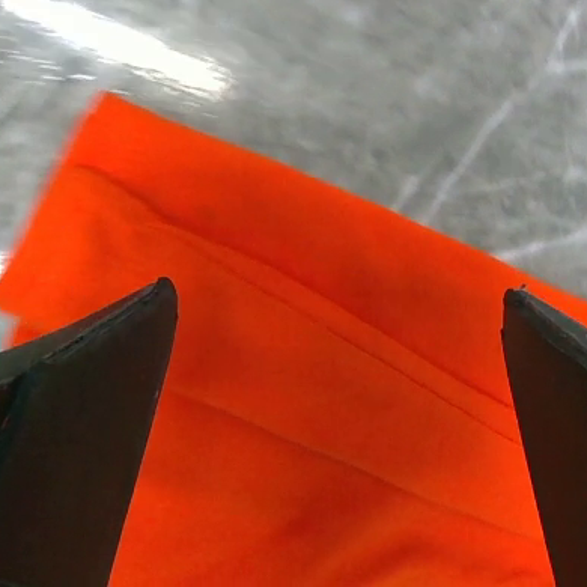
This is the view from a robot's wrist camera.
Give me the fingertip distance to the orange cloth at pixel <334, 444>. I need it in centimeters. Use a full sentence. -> From the fingertips, the distance to the orange cloth at pixel <334, 444> comes to 9.5 centimeters.
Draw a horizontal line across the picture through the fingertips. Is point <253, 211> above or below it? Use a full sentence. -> Point <253, 211> appears above the fingertips in the picture.
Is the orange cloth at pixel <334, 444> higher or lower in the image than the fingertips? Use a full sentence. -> In the image, the orange cloth at pixel <334, 444> appears lower than the fingertips.
